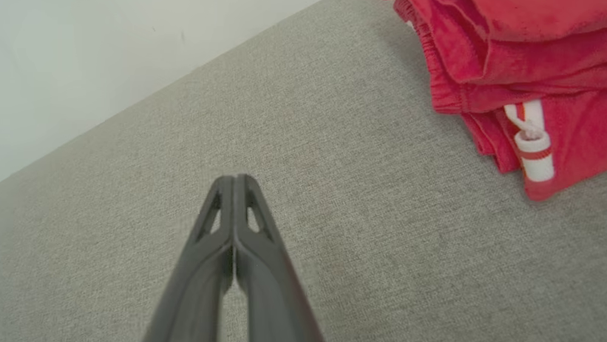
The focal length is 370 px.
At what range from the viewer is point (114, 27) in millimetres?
549

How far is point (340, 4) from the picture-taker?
1.240 feet

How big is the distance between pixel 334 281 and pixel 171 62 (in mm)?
549

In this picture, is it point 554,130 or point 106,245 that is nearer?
point 554,130

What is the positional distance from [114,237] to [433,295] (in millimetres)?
219

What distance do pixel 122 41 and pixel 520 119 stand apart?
0.594 metres

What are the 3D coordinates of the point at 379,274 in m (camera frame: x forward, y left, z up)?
(0.174, -0.035, -0.048)

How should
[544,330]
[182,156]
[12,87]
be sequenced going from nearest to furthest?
[544,330] → [182,156] → [12,87]

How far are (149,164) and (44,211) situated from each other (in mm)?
136

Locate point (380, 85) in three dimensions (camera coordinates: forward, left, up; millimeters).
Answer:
(252, -50, 58)

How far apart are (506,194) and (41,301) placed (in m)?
0.307

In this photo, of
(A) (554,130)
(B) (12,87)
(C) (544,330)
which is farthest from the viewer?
(B) (12,87)

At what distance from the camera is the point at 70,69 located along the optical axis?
0.576 meters

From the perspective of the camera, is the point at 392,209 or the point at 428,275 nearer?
the point at 428,275

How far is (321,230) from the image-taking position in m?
0.197

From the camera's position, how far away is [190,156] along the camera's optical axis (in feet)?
0.931

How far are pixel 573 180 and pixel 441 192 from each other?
0.051 m

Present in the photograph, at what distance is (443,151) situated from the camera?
0.663ft

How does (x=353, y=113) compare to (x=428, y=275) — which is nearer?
(x=428, y=275)

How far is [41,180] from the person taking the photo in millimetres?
386

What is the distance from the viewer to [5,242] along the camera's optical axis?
1.038ft

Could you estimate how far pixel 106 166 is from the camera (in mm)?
333

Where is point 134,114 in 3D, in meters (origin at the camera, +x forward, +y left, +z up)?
(0.414, 0.206, 0.070)
